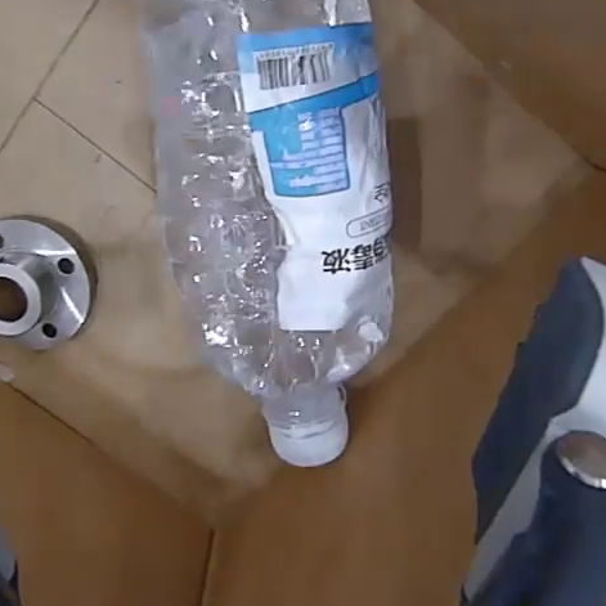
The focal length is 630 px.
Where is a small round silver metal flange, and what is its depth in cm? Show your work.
Position in the image: (27, 287)
Edges: (5, 338), (50, 220)
Apparent size = sqrt((50 - 5)^2 + (338 - 220)^2) = 126 px
True size: about 5.1 cm
Depth = focal length * true size / apparent size = 630 * 5.1 / 126 = 25.5 cm
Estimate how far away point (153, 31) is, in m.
0.195
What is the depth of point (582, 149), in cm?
21.7
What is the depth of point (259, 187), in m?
0.191
